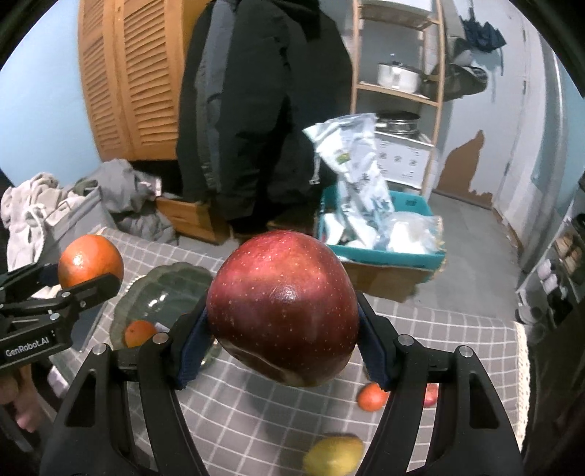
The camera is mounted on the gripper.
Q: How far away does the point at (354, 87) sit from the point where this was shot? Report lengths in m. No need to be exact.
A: 0.57 meters.
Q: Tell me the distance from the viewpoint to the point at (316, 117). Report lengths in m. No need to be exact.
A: It's about 0.53 meters away.
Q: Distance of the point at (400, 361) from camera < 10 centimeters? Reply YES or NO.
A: YES
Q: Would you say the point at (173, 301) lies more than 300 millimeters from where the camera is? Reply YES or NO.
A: YES
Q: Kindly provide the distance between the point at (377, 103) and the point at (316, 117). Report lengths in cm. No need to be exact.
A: About 49 centimeters apart.
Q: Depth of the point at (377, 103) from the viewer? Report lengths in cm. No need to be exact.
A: Somewhere near 79 centimeters.
